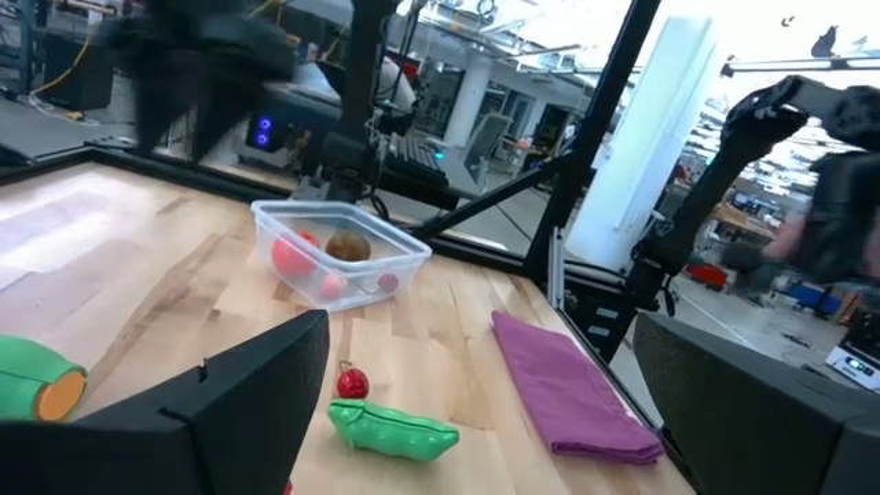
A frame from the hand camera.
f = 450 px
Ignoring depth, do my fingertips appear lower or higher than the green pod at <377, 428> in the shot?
Higher

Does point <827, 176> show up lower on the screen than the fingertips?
No

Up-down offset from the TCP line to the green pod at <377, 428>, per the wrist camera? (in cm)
17.0 centimetres down

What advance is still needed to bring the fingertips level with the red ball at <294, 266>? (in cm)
36.4 centimetres

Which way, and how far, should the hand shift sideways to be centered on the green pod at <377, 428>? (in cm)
5.8 centimetres left

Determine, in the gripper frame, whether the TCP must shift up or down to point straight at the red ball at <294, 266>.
Down

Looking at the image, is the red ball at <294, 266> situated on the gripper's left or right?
Left

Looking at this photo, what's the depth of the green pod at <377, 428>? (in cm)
31.5 centimetres

